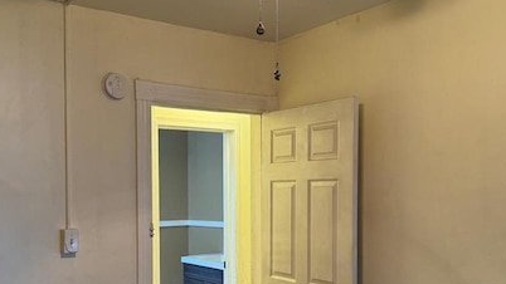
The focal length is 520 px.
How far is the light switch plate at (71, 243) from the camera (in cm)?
260.0
